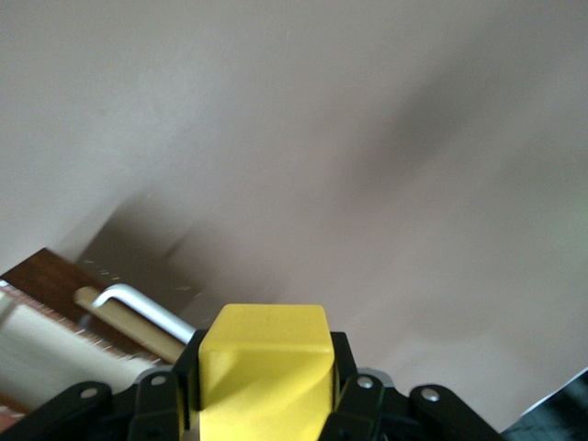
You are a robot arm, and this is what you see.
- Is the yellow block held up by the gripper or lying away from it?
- It appears to be held between the gripper's black fingers.
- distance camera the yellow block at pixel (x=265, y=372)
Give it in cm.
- 13.1 centimetres or so.
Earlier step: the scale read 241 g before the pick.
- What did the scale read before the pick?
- 241 g
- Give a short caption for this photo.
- Yellow block at a black gripper
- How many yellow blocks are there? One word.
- One
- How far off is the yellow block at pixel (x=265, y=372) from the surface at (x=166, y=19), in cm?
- 43.4 centimetres or so.
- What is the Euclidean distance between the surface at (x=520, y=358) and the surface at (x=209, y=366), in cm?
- About 69.8 centimetres, straight-line.
